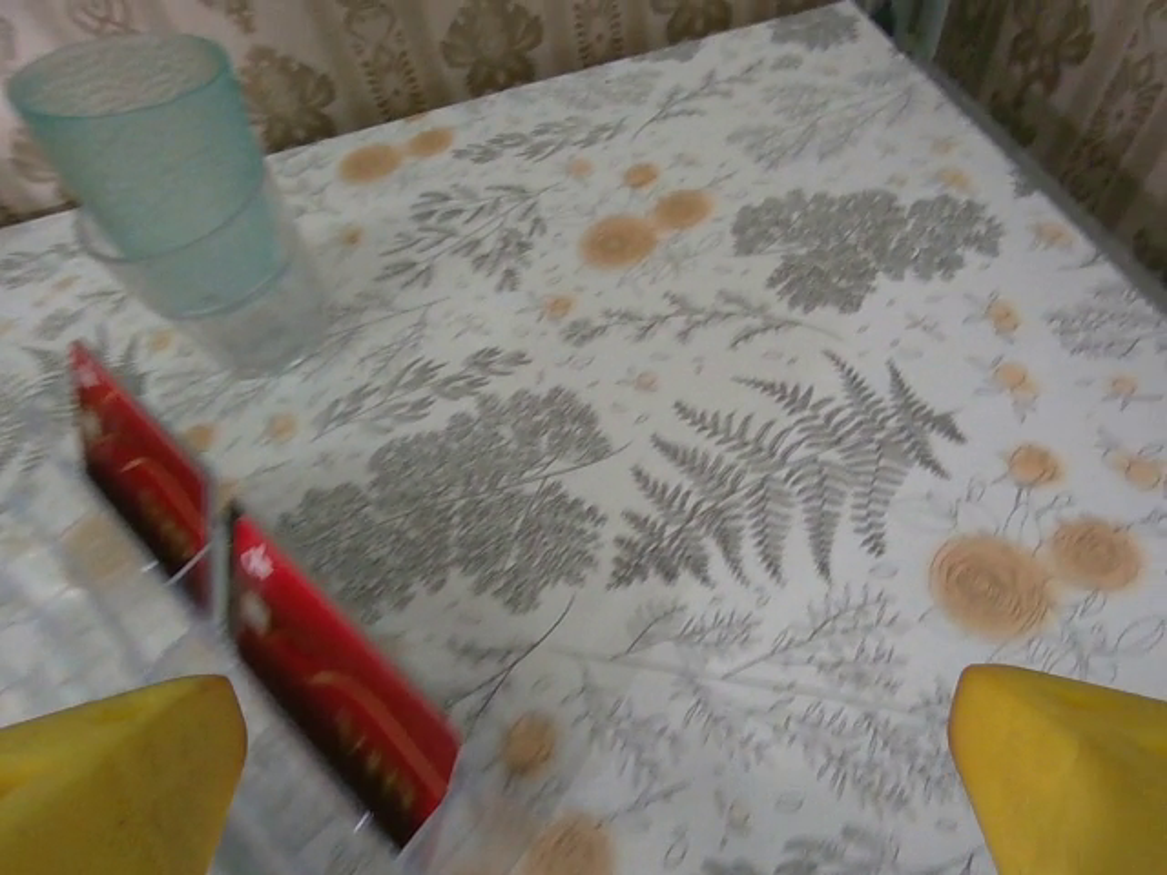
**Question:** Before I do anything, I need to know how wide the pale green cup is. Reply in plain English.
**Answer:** The breadth of the pale green cup is about 7.1cm.

